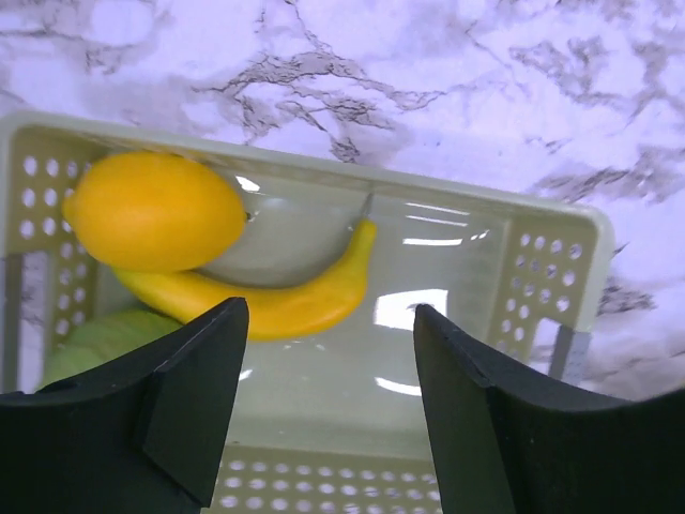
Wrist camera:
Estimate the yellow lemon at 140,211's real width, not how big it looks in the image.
Around 6.0 centimetres.
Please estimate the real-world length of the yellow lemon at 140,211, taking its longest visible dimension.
Around 9.2 centimetres.
